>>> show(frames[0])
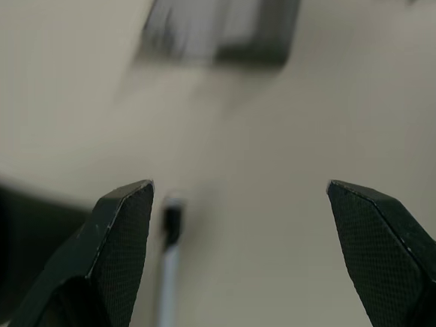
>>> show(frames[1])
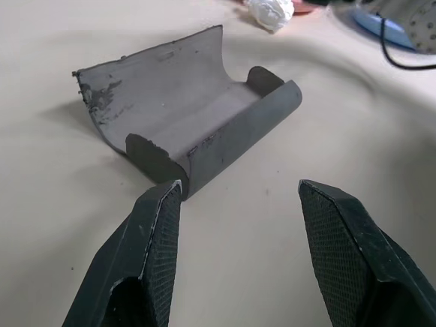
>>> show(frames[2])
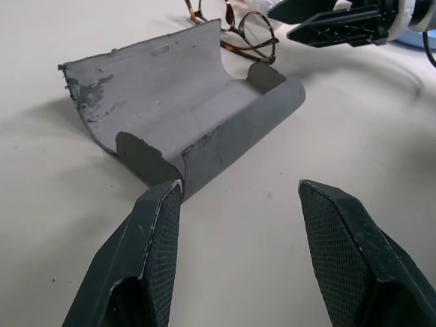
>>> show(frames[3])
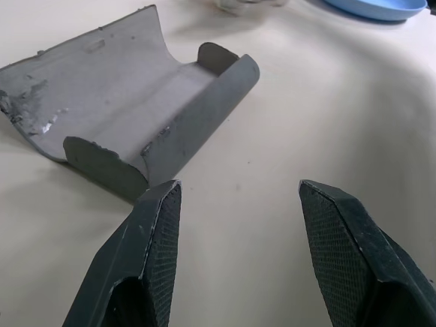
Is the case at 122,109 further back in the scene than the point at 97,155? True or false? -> True
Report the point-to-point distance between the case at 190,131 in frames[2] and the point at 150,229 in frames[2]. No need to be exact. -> 0.16 meters
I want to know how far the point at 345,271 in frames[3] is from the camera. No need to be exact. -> 0.07 meters
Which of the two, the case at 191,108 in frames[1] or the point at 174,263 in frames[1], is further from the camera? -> The case at 191,108 in frames[1]
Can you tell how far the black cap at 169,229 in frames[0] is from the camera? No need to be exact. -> 0.21 meters
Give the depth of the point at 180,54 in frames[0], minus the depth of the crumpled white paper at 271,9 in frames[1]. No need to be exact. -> -0.15 meters
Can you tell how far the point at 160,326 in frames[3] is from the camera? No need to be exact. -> 0.07 meters
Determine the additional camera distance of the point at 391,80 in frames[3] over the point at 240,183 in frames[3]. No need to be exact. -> 0.13 meters
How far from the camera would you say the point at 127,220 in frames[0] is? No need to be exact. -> 0.08 meters
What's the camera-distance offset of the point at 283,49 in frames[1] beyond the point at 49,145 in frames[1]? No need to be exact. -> 0.17 meters
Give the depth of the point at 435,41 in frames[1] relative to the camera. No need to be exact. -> 0.30 meters
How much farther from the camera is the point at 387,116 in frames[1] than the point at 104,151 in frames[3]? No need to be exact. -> 0.16 meters
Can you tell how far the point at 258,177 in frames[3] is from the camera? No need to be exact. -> 0.19 meters
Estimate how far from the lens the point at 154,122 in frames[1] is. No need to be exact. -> 0.23 meters
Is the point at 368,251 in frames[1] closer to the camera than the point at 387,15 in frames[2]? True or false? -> True
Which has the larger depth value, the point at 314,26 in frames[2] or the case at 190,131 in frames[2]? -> The point at 314,26 in frames[2]
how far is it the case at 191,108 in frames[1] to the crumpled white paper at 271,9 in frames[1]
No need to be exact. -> 0.23 meters
